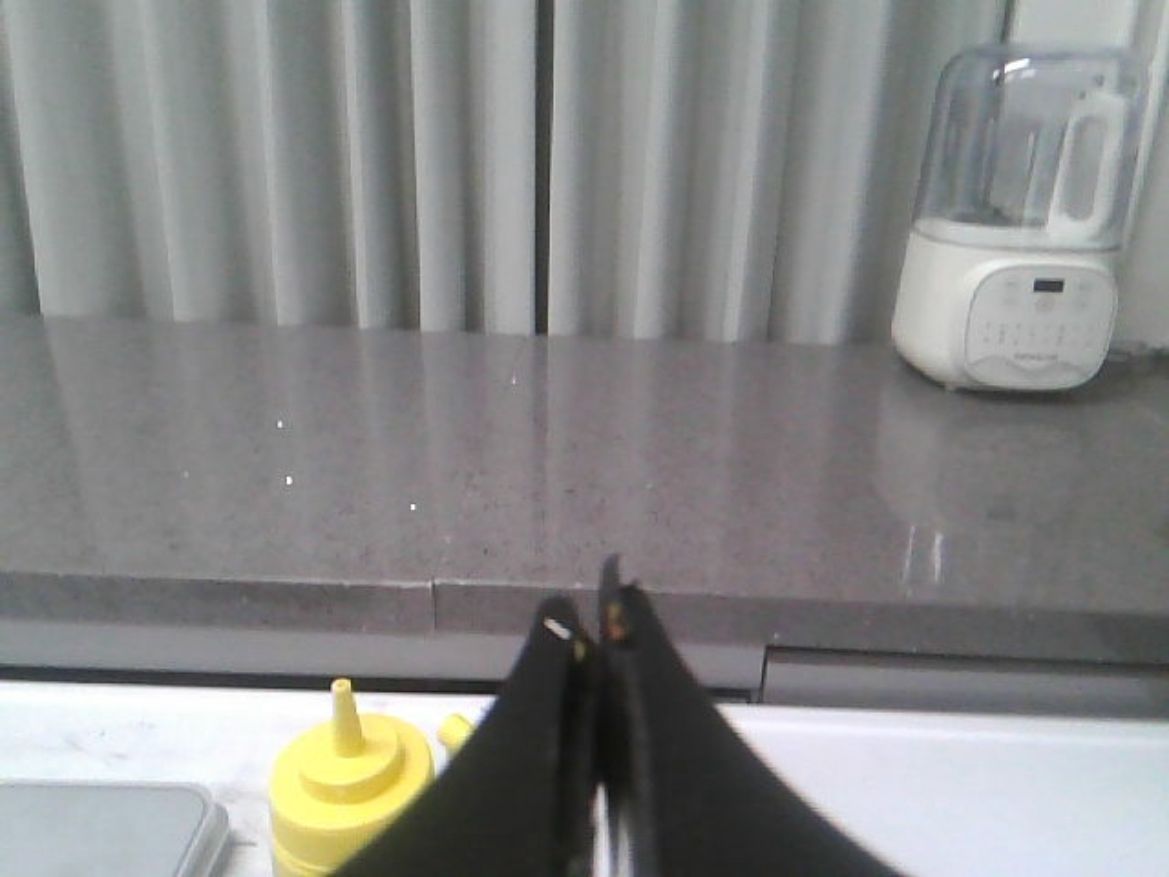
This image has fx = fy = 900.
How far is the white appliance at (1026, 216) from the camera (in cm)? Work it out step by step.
Actual size ≈ 22.4 cm
Endpoints: (917, 202), (1122, 229)
Apparent size = √((1122 − 917)² + (229 − 202)²) = 207 px
Depth = focal length × actual size ÷ apparent size = 900 × 22.4 ÷ 207 = 97.4 cm
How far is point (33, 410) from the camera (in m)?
0.87
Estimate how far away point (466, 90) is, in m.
1.14
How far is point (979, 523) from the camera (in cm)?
70.6
